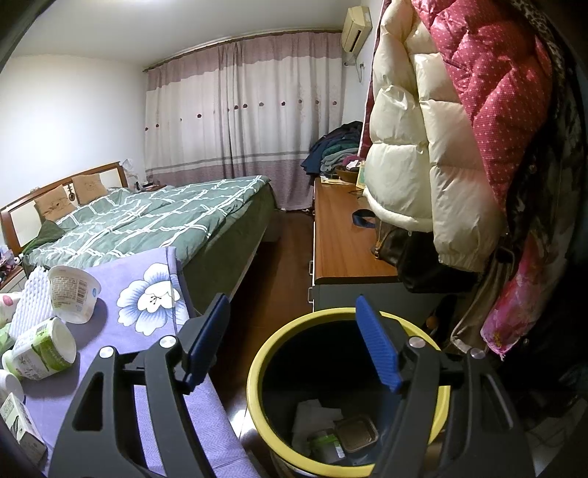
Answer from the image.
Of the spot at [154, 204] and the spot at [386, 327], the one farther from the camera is the spot at [154, 204].
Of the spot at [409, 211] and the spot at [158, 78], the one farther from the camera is the spot at [158, 78].
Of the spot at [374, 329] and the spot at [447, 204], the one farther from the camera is the spot at [447, 204].
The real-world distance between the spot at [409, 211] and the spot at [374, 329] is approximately 11 inches.
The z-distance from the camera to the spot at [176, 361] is 3 inches.
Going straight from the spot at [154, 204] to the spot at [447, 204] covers 69 inches.
